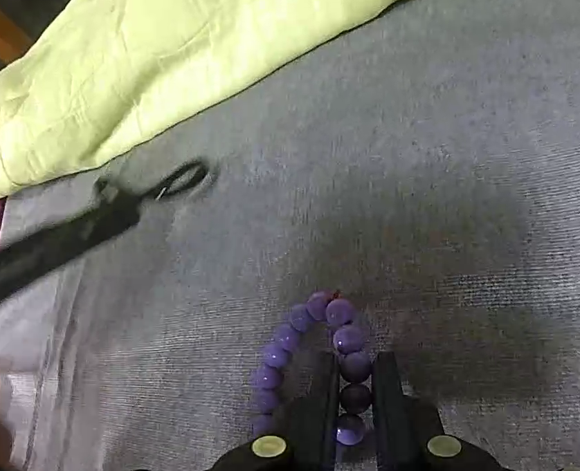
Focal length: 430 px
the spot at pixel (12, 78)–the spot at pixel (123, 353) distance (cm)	47.8
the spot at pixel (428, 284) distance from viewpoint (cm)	13.9
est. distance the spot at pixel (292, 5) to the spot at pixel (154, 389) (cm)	24.4
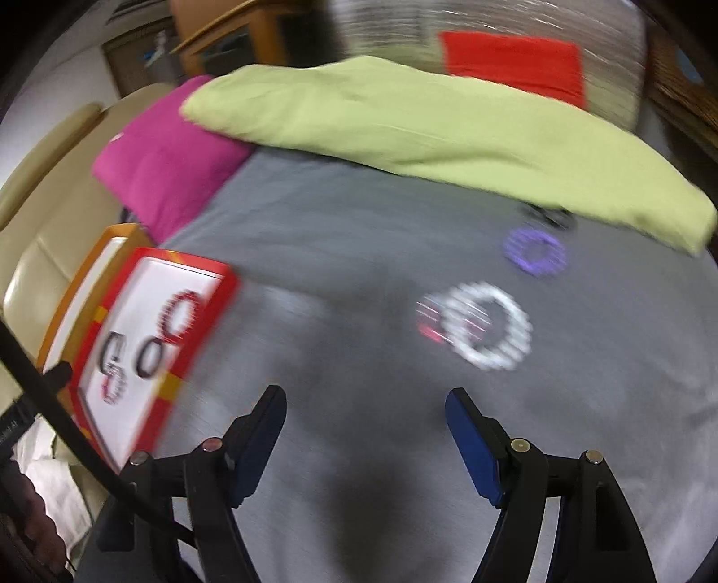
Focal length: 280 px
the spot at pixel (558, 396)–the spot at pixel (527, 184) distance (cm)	24.7
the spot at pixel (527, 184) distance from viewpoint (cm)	26.1
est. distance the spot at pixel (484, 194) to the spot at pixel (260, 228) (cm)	27.3
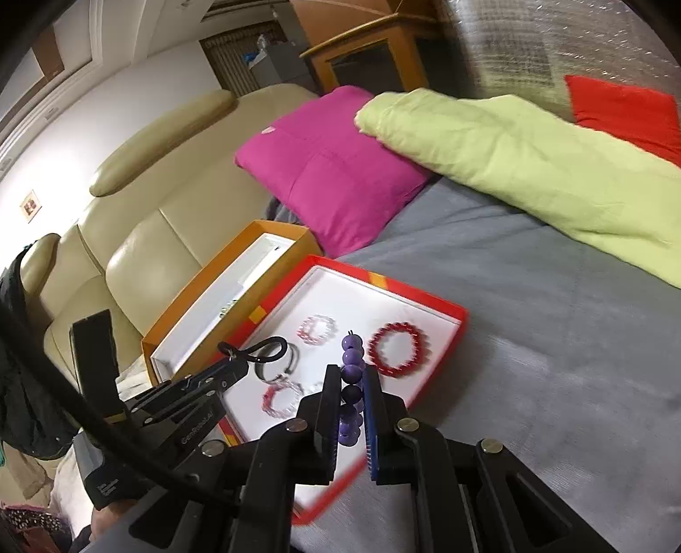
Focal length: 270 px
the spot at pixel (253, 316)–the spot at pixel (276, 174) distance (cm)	27.4
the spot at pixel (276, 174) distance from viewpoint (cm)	48.6
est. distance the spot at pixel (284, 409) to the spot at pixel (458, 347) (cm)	20.1
